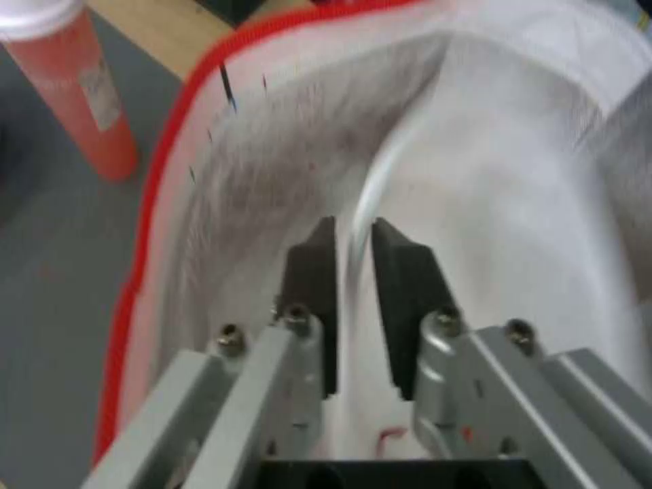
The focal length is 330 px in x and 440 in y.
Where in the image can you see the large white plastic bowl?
(489, 197)

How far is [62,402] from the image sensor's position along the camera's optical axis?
34.4cm

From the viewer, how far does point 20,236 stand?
0.41m

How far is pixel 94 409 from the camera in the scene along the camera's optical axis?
34.4 cm

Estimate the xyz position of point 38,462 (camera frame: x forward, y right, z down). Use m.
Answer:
(0.323, -0.287, 0.163)

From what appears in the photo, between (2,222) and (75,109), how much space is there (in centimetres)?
17.1

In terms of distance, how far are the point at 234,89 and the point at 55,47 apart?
0.921ft

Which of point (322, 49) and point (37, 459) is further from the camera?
point (37, 459)

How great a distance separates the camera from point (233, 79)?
152mm

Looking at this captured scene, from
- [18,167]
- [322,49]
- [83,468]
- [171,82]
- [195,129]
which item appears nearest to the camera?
[195,129]

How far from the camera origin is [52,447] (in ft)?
1.08

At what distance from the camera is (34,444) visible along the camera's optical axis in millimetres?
328

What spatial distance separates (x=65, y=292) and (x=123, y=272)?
0.06 m

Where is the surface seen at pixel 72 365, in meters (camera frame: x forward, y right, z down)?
(0.358, -0.281, 0.101)

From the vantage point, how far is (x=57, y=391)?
348 mm

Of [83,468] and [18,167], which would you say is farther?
[18,167]

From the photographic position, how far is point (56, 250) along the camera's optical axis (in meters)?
0.41

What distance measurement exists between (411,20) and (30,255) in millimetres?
479
